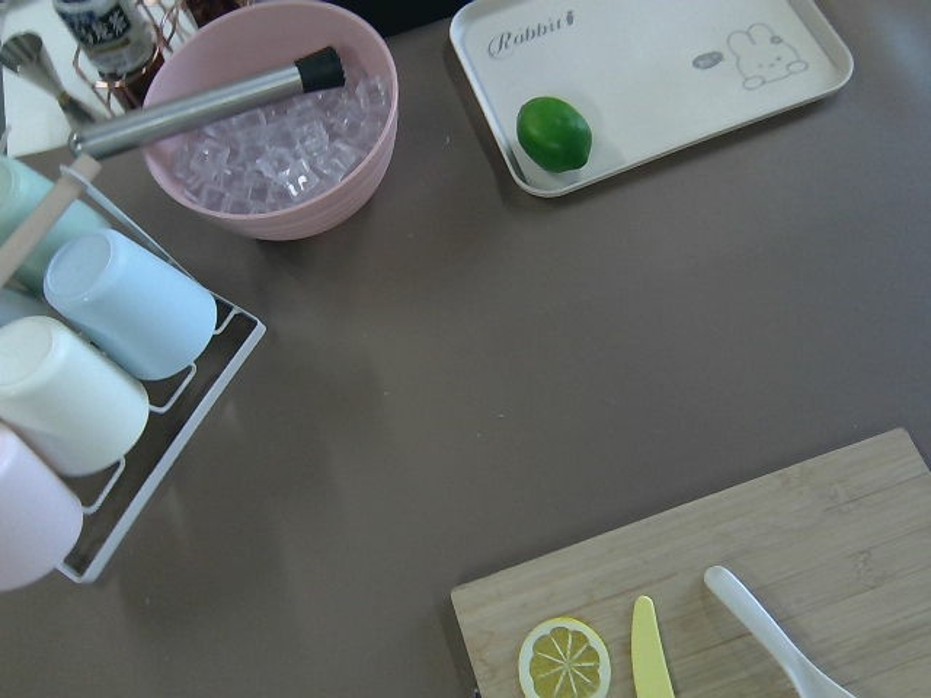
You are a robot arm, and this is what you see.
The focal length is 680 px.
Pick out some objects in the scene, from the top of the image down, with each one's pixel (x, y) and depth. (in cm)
1. glass bottle: [114, 35]; 56.5 cm
2. pink bowl: [256, 38]; 56.0 cm
3. metal muddler: [322, 69]; 53.3 cm
4. white rabbit tray: [652, 79]; 59.9 cm
5. green lime: [550, 130]; 53.6 cm
6. pastel plastic cup: [22, 188]; 41.8 cm
7. pastel plastic cup: [150, 317]; 42.0 cm
8. pastel plastic cup: [73, 406]; 40.3 cm
9. white cup rack: [112, 499]; 51.0 cm
10. pastel plastic cup: [41, 519]; 39.8 cm
11. wooden cutting board: [835, 546]; 43.8 cm
12. lemon slice: [562, 656]; 42.6 cm
13. white spoon: [800, 672]; 41.1 cm
14. yellow knife: [650, 678]; 41.7 cm

